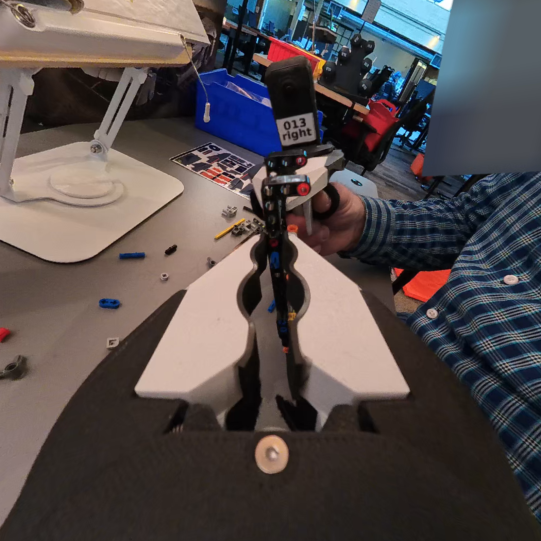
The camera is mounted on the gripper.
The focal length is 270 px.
Please determine how far apart the spot at column 214, row 427 and the spot at column 536, row 385 are.
A. 140 mm
B. 234 mm
C. 392 mm
D. 658 mm
Answer:
B
Is the spot at column 451, row 226 nearer than 600 mm to the camera or not?
A. Yes
B. No
Answer:
A
Camera-wise, the spot at column 109, row 402 or the spot at column 520, row 309, which is closer?
A. the spot at column 109, row 402
B. the spot at column 520, row 309
Answer:
A
So how far away from us is the spot at column 33, row 195 in this picture?
A. 118 mm
B. 291 mm
C. 456 mm
D. 185 mm
Answer:
B
Checking: how far is the spot at column 250, row 58 from my camera right now?
A. 17406 mm
B. 34179 mm
C. 8864 mm
D. 4514 mm
Answer:
D
Give the depth of the spot at column 214, row 427 relative to the camera.
A. 57 mm
B. 36 mm
Answer:
A
